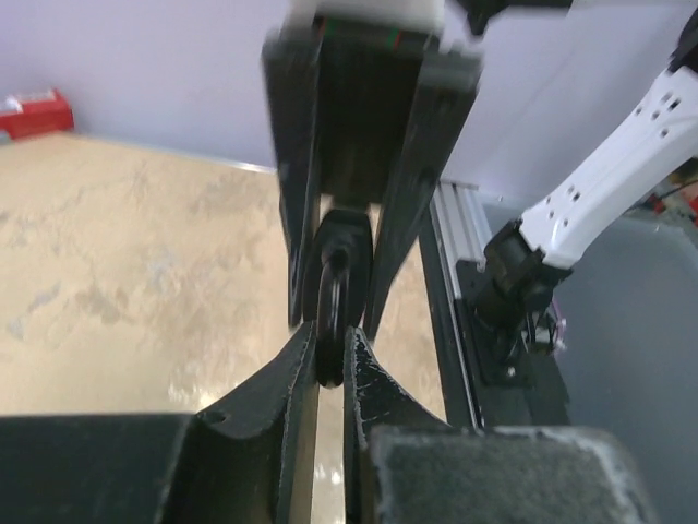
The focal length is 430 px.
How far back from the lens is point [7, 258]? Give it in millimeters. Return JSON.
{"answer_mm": 465}
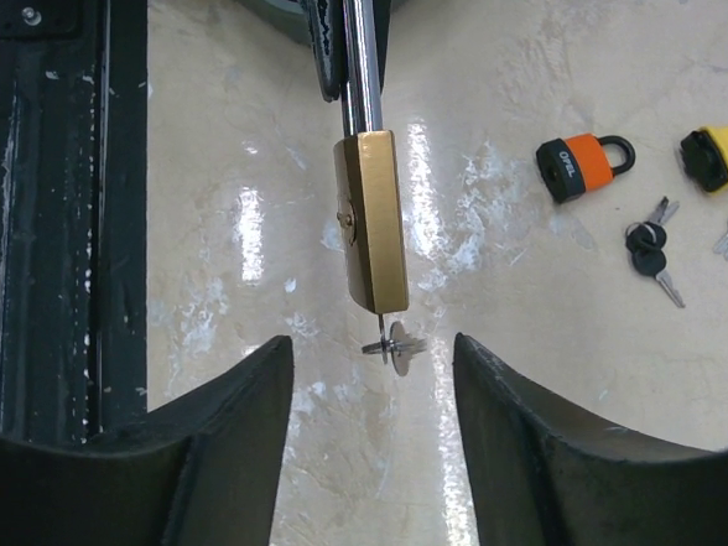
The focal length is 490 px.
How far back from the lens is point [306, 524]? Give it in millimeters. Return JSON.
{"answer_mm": 324}
